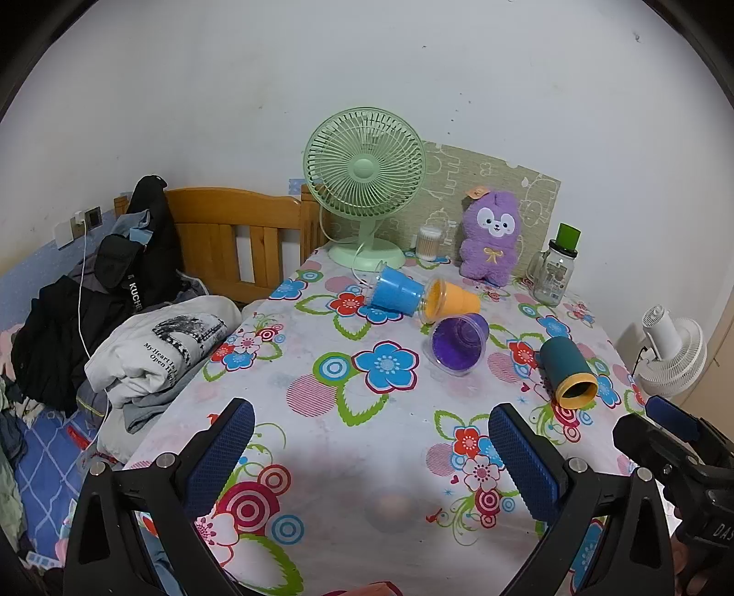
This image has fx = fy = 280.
* **measured distance the spot at (289, 274) to the folded clothes at (156, 349):** 48.2 centimetres
* **the folded clothes at (156, 349) distance from lens:** 39.8 centimetres
* **farther target (the spot at (289, 274), the spot at (574, 426)):** the spot at (289, 274)
